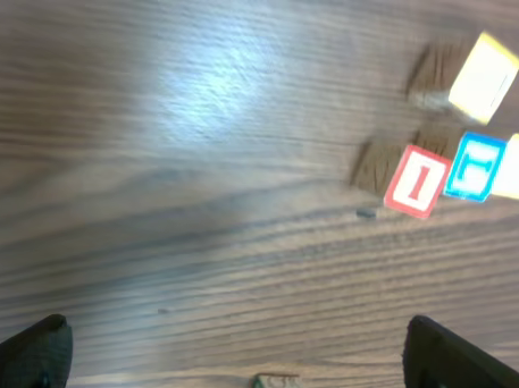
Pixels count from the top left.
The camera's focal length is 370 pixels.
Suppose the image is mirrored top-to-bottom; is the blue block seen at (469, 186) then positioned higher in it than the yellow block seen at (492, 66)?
yes
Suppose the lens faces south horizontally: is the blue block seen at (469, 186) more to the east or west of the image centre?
west
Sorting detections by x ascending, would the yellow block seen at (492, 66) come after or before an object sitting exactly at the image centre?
after
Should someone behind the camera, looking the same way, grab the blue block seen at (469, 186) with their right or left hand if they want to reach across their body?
left
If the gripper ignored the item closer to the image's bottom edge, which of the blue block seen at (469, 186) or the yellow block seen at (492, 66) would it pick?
the yellow block
